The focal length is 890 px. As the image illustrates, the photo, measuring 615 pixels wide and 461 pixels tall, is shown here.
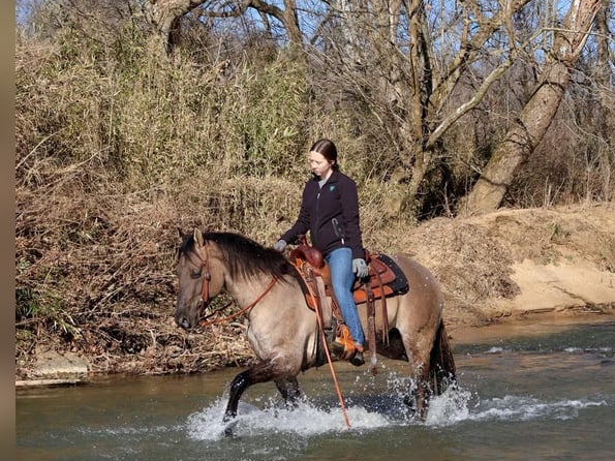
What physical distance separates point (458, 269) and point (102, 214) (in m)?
6.72

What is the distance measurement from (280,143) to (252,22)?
627 cm

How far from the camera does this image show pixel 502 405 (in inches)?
352

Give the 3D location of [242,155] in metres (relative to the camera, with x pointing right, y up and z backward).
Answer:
(-1.07, 1.24, -14.77)

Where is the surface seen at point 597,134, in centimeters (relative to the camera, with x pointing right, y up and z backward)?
(741, 244, -2262)

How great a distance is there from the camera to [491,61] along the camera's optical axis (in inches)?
834

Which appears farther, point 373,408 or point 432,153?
point 432,153

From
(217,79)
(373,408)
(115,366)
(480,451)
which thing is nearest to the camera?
(480,451)

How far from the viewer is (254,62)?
1824 cm

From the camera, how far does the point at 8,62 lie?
9.34ft

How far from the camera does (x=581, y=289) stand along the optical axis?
1642cm

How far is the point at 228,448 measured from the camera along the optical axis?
742 cm

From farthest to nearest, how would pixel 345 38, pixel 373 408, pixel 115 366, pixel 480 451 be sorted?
pixel 345 38 > pixel 115 366 > pixel 373 408 > pixel 480 451

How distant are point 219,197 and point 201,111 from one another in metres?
2.17

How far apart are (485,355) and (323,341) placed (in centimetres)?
506

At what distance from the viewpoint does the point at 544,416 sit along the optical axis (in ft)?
27.5

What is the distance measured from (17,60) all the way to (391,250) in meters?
6.99

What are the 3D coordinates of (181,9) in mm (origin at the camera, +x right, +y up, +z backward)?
(-2434, 4261, -17326)

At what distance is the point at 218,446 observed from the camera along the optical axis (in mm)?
7489

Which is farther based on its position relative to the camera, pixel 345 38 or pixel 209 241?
pixel 345 38

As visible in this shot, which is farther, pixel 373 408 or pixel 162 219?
pixel 162 219

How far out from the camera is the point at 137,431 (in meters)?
8.30

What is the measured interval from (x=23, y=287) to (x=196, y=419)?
12.2ft
